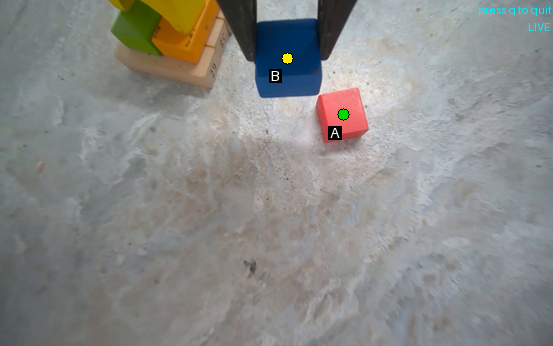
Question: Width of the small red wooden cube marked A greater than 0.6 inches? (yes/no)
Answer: Yes

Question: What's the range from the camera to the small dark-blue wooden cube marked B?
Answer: Approximately 3.4 inches

